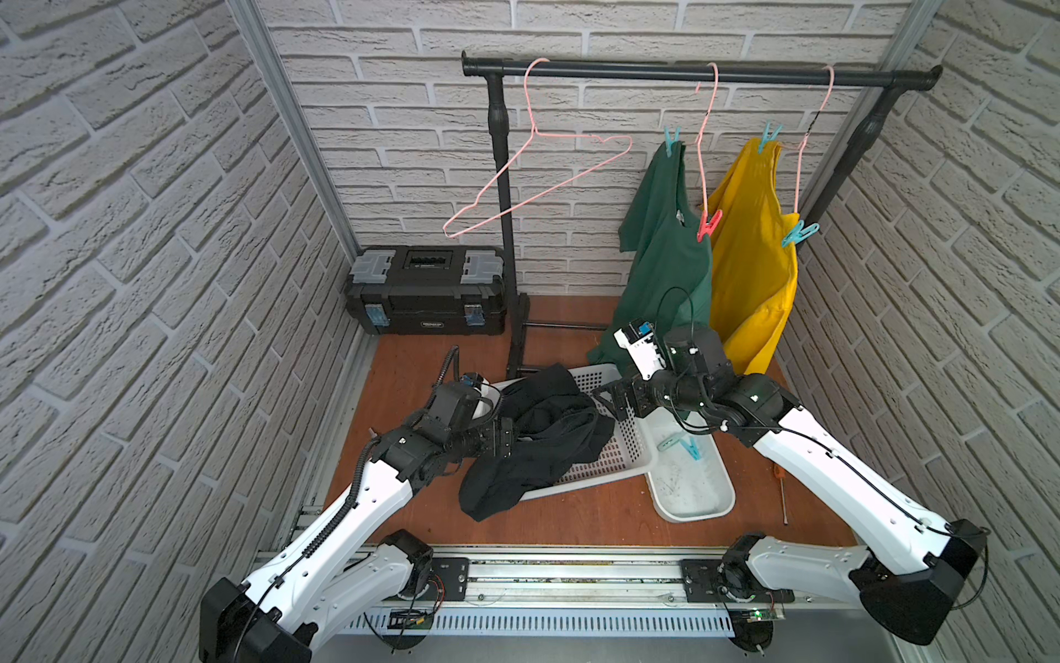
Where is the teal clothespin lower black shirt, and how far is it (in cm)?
(689, 443), 93.3 cm
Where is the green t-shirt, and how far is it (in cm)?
(664, 254), 72.9 cm
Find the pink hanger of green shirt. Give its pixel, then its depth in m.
(700, 158), 0.613 m
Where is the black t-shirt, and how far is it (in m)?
(547, 414), 0.885 m
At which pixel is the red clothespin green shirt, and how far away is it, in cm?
(708, 226), 57.2 cm
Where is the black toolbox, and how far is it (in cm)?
(430, 290), 100.7 cm
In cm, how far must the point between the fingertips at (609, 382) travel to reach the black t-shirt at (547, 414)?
21.7
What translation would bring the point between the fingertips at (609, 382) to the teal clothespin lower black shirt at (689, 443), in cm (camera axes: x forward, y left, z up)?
21.1, -22.1, -16.7
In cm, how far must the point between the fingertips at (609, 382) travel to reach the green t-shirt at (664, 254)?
25.3
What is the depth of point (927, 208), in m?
0.702
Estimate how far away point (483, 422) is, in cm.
65.2
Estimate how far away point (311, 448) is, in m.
0.959
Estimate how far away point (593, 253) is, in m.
1.157
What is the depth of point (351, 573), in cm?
56.4
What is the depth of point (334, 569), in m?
0.451
